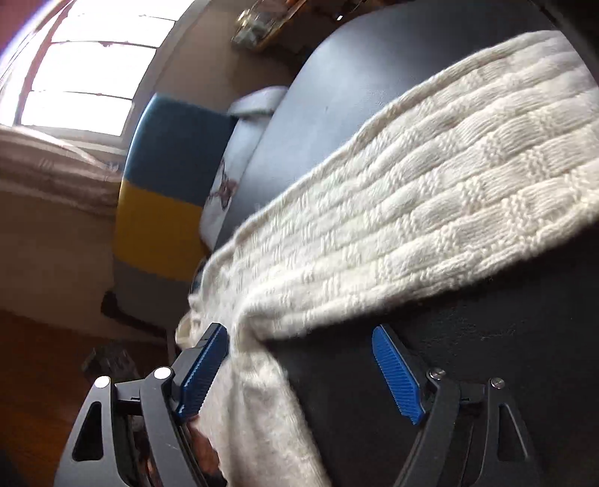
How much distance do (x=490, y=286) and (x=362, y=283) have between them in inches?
2.68

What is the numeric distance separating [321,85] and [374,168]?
0.18 meters

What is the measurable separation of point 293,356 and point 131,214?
960 millimetres

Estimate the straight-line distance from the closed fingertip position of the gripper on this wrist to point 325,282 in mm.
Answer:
32

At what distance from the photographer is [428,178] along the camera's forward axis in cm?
9.7

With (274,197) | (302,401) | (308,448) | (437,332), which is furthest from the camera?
(274,197)

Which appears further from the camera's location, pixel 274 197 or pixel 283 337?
pixel 274 197

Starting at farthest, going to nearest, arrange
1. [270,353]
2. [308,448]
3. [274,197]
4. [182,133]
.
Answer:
[182,133] → [274,197] → [270,353] → [308,448]

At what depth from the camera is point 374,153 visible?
128 millimetres

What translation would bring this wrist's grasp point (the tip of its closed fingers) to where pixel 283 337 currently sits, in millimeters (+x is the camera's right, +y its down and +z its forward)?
(-13, 23, 46)

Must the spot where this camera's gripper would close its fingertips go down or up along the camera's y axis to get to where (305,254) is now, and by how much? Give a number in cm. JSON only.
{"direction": "up", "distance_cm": 4.2}

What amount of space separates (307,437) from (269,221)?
0.19 meters

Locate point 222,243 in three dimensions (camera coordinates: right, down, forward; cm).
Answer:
(-12.6, -3.1, 37.3)

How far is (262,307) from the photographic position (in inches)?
7.05

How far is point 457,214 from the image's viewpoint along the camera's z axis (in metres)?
0.08

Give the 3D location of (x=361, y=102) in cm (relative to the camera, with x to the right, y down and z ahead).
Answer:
(5.4, -13.5, 15.5)

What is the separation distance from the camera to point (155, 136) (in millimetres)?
651

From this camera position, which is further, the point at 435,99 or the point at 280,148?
the point at 280,148

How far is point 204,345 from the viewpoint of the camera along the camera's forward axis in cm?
9.3

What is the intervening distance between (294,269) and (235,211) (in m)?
0.23

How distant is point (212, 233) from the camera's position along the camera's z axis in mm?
725

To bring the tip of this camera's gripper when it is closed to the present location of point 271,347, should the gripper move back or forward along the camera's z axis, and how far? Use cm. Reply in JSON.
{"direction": "forward", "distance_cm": 6.0}

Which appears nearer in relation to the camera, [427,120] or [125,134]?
[427,120]

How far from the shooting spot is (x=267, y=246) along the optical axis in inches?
8.50

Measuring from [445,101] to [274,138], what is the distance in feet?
0.80

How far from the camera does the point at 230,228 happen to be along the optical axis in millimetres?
358

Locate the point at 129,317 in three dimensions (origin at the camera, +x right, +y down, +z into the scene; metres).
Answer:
(-1.011, 0.336, 1.086)
